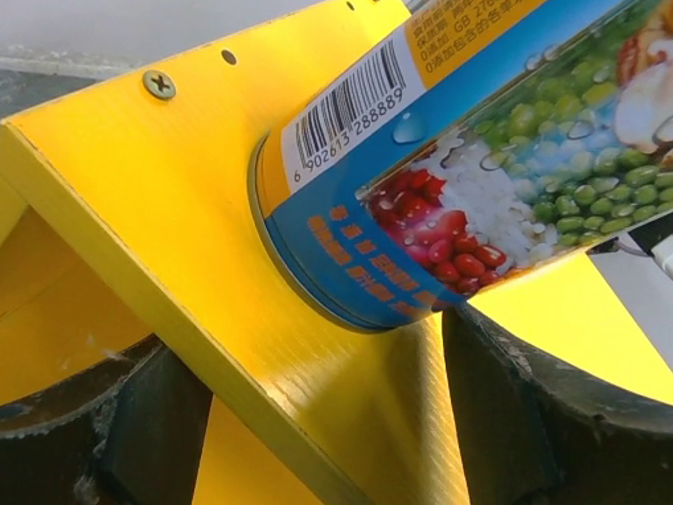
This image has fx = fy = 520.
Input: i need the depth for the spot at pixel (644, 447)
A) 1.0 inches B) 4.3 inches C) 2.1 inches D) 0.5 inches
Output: C)
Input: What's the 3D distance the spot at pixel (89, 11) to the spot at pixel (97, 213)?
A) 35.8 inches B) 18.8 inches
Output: B)
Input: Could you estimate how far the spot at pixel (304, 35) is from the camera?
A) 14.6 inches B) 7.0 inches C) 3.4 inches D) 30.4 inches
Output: B)
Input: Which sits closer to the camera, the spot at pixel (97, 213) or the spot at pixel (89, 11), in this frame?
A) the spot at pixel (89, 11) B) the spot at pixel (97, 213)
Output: B)
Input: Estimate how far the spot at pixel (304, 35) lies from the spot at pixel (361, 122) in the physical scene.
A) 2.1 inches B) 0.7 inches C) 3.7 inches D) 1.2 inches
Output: C)
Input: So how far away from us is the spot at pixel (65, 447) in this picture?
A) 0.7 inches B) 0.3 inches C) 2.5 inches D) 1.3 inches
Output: C)
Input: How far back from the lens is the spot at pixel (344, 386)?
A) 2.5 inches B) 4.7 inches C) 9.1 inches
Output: B)
